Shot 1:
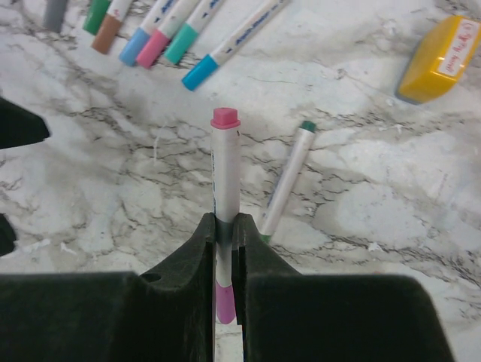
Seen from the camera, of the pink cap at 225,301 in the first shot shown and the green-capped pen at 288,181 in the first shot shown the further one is the green-capped pen.
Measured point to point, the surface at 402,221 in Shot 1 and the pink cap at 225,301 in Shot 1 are 14.8 cm apart.
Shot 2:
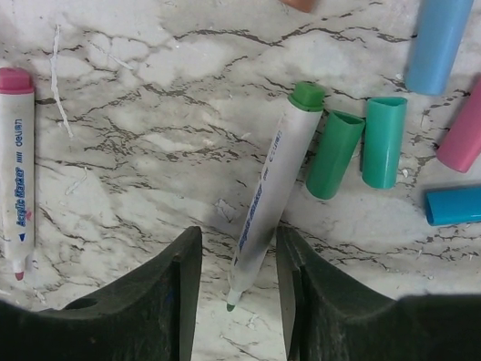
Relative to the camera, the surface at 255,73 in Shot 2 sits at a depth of 12.6 cm.
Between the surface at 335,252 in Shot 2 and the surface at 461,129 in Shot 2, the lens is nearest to the surface at 461,129 in Shot 2.
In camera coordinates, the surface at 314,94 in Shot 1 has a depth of 22.3 cm.
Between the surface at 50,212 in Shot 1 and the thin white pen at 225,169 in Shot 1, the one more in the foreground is the thin white pen at 225,169 in Shot 1.
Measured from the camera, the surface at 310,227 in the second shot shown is 14.9 cm away.
